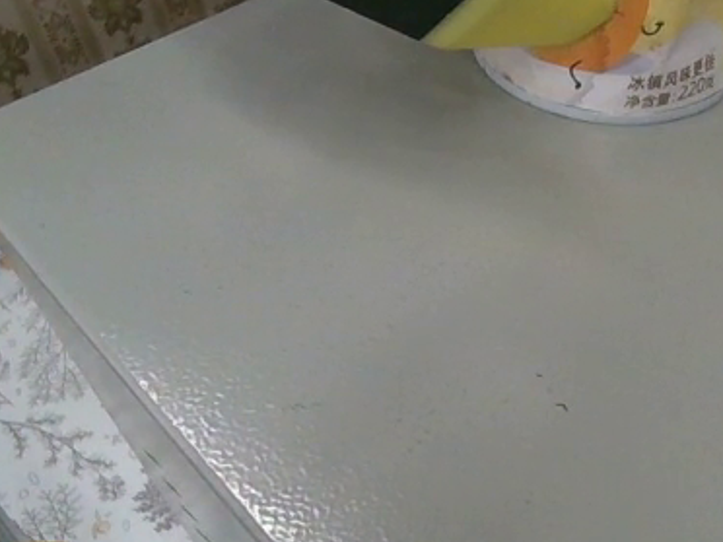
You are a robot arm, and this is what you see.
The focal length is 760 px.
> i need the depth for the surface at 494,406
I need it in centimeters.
13.3
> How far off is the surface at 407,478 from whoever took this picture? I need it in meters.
0.125
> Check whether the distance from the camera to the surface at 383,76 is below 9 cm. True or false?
False
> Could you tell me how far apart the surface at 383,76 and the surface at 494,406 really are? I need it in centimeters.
10.3
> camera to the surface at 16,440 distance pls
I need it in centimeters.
54.8
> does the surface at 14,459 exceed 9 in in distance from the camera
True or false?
True
